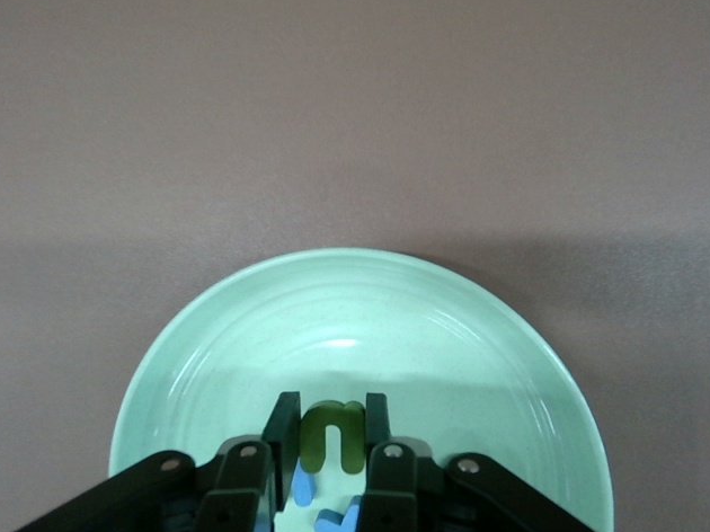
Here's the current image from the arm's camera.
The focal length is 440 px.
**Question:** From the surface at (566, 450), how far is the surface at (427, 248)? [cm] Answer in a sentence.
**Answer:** Measured in 3D, the distance from the surface at (566, 450) to the surface at (427, 248) is 9.7 centimeters.

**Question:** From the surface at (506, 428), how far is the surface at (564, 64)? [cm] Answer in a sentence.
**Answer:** Measured in 3D, the distance from the surface at (506, 428) to the surface at (564, 64) is 15.6 centimeters.

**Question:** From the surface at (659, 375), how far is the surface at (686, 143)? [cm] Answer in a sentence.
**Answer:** Measured in 3D, the distance from the surface at (659, 375) to the surface at (686, 143) is 9.7 centimeters.

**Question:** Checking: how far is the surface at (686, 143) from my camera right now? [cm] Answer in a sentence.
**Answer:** The surface at (686, 143) has a depth from the camera of 17.9 centimeters.

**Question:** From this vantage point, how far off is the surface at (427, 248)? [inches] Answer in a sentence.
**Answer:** Along the camera's viewing axis, the surface at (427, 248) is 7.6 inches out.

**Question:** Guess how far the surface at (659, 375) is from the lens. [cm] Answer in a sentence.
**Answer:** The camera is separated from the surface at (659, 375) by 17.9 centimeters.

